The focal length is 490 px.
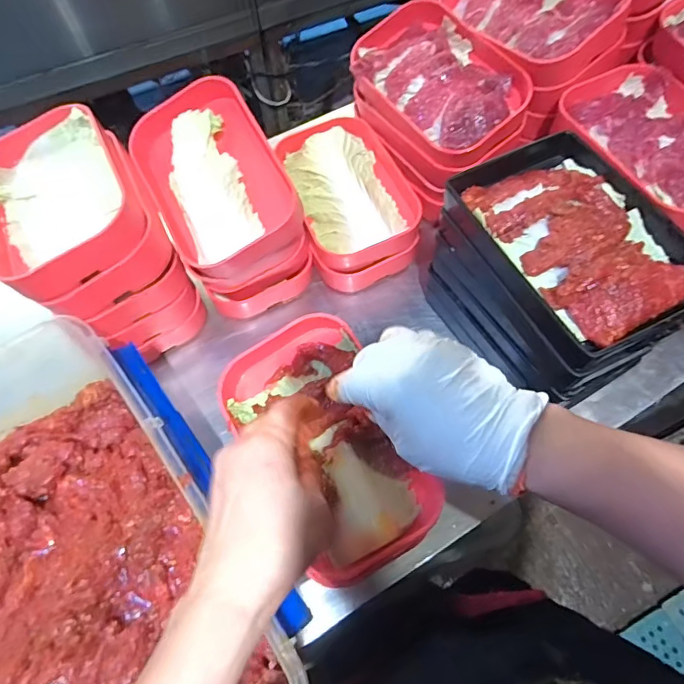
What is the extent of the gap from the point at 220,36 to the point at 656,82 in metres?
0.97

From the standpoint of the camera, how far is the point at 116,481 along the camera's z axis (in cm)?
44.1

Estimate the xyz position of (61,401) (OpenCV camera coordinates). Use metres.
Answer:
(-0.281, 0.060, 0.493)

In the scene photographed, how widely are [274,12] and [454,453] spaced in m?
1.20

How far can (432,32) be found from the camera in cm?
53.6

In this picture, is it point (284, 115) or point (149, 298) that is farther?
point (284, 115)

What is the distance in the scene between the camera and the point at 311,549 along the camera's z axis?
261mm

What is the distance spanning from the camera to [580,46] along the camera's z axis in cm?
47.8

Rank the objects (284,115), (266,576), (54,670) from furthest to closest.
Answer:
(284,115)
(54,670)
(266,576)

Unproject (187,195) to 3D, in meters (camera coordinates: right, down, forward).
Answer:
(-0.144, -0.136, 0.458)

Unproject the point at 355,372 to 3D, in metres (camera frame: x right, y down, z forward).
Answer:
(0.008, 0.019, 0.305)

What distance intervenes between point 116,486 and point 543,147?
48.7cm

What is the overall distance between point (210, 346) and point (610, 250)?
0.40m

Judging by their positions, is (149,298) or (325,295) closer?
(149,298)

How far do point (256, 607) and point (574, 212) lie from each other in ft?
1.14

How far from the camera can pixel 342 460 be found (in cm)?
38.3

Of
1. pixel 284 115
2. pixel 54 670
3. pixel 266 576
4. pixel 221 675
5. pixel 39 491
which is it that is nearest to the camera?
pixel 221 675

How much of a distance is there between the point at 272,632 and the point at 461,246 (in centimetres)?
32.6

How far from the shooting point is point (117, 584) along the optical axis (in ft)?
1.31

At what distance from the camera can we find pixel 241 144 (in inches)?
19.30

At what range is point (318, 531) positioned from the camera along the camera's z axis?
0.886 ft

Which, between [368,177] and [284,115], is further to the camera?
[284,115]

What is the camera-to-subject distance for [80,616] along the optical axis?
37.3 centimetres
